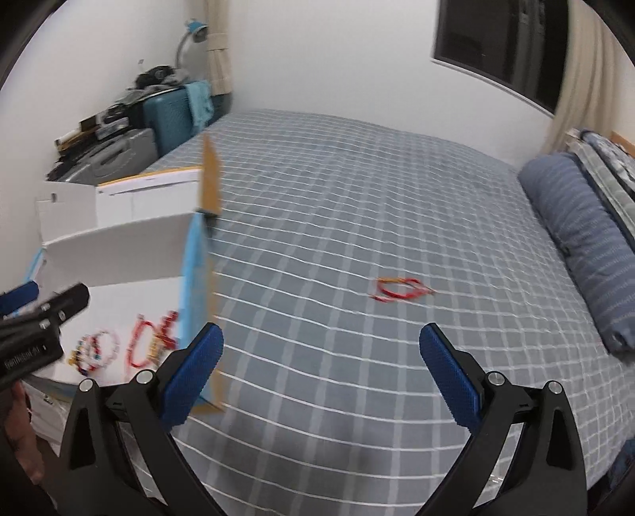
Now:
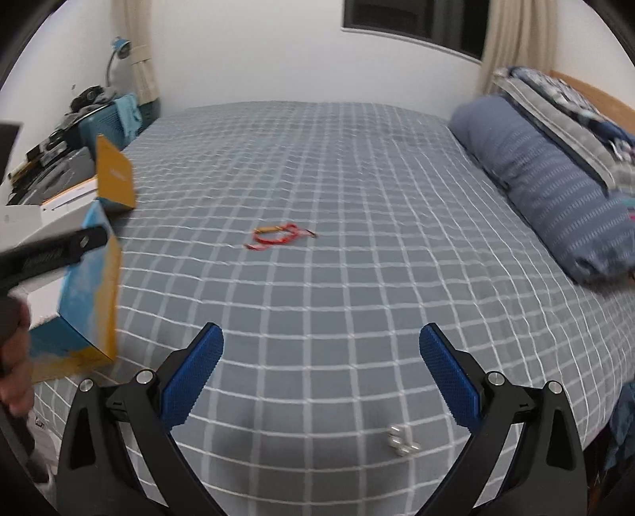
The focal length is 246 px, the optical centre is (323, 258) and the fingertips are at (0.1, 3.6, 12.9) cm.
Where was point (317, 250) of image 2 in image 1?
[435, 308]
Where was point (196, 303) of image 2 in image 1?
[328, 354]
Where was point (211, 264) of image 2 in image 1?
[339, 312]
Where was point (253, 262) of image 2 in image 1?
[383, 316]
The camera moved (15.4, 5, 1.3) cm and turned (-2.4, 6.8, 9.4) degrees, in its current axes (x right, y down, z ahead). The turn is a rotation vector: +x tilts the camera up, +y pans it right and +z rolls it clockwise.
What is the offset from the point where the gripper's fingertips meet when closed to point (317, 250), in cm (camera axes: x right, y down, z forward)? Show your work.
Match in image 1: (435, 308)
Lens distortion: too large to triangulate
Estimated depth ≈ 36.3 cm
Right of the camera = (x − centre x) × depth ÷ focal length = (317 − 323) × 36.3 ÷ 246 = -0.9 cm
Down from the camera = (y − centre y) × depth ÷ focal length = (250 − 258) × 36.3 ÷ 246 = -1.2 cm
Offset = (right, down, depth) − fingertips = (-0.9, -1.2, 36.3) − (0.1, 3.6, 12.9) = (-1.0, -4.8, 23.4) cm
Would the fingertips close on that exact spot? no
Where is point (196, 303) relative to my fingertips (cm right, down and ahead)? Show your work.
Match in image 1: (328, 354)
Lens distortion: too large to triangulate
Estimated depth ≈ 28.1 cm
Right of the camera ≈ -16.3 cm
Down from the camera ≈ 5.7 cm
Offset = (right, down, depth) − fingertips = (-16.3, 5.7, 28.1) − (0.1, 3.6, 12.9) = (-16.4, 2.1, 15.2) cm
Would the fingertips close on that exact spot? no
